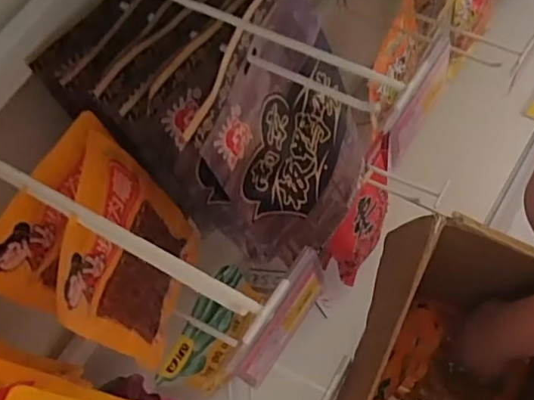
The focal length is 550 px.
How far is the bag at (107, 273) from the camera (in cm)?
46.9
